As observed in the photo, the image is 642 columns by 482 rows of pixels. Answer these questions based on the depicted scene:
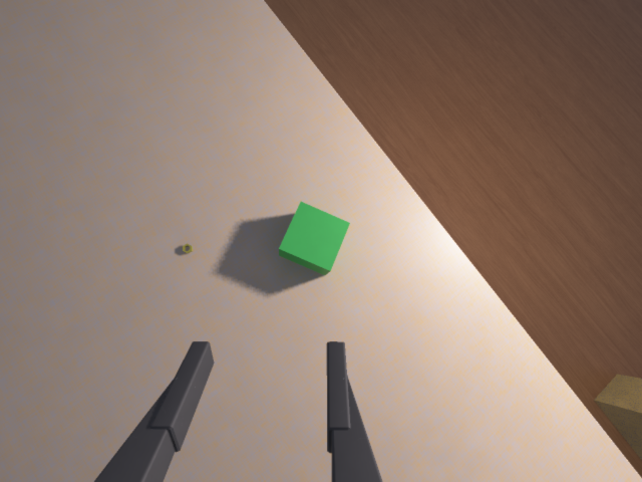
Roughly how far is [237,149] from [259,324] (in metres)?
0.216

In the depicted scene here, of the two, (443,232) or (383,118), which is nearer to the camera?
(443,232)

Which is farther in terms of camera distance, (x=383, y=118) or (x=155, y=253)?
(x=383, y=118)

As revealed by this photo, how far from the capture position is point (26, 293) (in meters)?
0.342

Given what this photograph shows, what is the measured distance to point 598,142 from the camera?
1.362 meters

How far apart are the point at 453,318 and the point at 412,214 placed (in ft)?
0.452

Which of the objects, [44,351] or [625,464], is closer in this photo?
[44,351]

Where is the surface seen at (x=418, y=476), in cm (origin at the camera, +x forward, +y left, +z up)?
(35.2, -10.6, -25.5)

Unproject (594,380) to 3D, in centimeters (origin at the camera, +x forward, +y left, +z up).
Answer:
(113.4, -95.3, -48.4)

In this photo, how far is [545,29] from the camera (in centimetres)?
146.2

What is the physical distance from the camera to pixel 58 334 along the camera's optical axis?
0.338 m

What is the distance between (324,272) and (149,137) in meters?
0.269

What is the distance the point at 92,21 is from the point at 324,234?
1.352ft

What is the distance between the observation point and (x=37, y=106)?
387mm

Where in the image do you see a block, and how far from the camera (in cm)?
[313,238], 35.1 cm

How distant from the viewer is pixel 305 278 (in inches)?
15.07

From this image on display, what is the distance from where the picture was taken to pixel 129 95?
15.93 inches

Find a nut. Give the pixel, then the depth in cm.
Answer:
(187, 245), 36.9 cm

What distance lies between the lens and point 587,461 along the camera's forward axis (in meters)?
0.378
